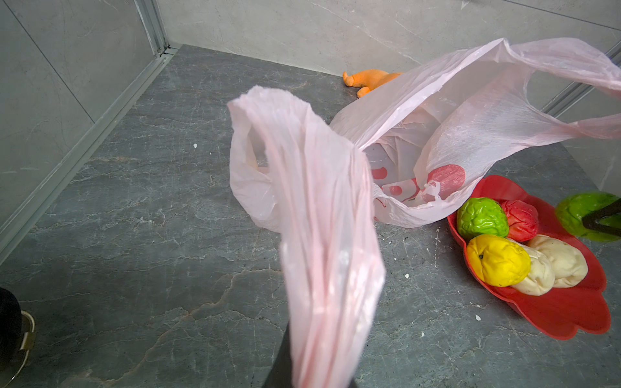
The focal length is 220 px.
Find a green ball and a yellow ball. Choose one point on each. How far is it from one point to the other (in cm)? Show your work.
Green ball: pixel (482, 217), depth ≈ 34.9 cm
Yellow ball: pixel (499, 260), depth ≈ 29.7 cm
Offset in the image plane ≈ 5.1 cm
Depth offset = 34.9 − 29.7 = 5.2 cm
Straight-line distance = √(offset in the image plane² + depth offset²) = √(5.1² + 5.2²) = 7.3 cm
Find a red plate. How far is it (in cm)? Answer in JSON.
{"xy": [566, 310], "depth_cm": 31.4}
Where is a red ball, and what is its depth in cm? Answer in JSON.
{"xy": [522, 217], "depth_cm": 36.1}
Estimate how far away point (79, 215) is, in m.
0.310
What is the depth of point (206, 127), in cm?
43.8
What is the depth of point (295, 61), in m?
0.627
